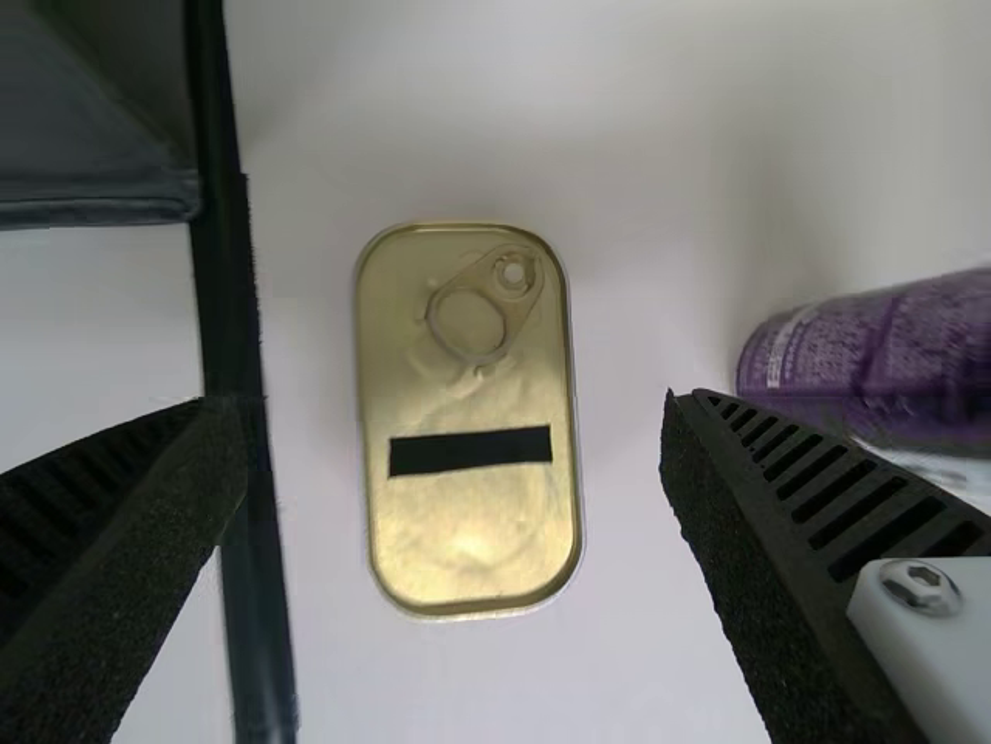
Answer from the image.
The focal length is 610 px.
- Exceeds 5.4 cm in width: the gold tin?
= yep
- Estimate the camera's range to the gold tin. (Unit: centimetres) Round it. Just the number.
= 20
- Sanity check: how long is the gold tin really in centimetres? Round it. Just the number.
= 13
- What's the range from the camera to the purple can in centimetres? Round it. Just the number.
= 15
